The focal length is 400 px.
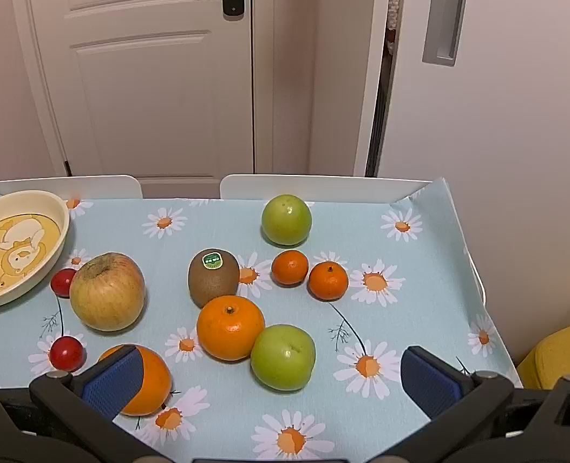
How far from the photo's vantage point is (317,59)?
1.11 metres

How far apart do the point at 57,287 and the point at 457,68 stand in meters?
0.54

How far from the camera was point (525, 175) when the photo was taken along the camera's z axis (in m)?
0.56

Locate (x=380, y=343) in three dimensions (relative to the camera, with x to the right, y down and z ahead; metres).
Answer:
(0.089, 0.101, 0.353)

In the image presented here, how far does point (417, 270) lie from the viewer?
42.5cm

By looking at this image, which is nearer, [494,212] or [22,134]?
[494,212]

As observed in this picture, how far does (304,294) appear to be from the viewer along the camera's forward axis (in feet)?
1.30

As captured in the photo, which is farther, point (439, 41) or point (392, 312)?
point (439, 41)

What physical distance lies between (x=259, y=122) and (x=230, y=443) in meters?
1.22

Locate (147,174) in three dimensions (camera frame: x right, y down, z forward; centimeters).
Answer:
(-53.2, -22.6, 149.7)

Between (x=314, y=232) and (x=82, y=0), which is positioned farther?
(x=82, y=0)

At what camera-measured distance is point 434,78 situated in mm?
472

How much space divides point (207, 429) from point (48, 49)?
4.563ft

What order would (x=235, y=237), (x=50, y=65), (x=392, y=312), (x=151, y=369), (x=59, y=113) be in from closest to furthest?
1. (x=151, y=369)
2. (x=392, y=312)
3. (x=235, y=237)
4. (x=50, y=65)
5. (x=59, y=113)

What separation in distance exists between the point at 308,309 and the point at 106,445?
331 mm

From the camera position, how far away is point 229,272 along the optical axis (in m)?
0.37

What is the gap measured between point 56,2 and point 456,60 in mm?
1257

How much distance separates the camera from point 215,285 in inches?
14.27

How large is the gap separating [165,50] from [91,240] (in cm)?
96.0

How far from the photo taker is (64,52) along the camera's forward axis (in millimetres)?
1147

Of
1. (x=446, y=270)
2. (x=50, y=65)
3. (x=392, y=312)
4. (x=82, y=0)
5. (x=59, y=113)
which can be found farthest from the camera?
(x=59, y=113)

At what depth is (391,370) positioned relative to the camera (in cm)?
33.1

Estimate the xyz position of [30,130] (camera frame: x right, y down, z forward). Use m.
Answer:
(-0.936, -0.389, 1.246)
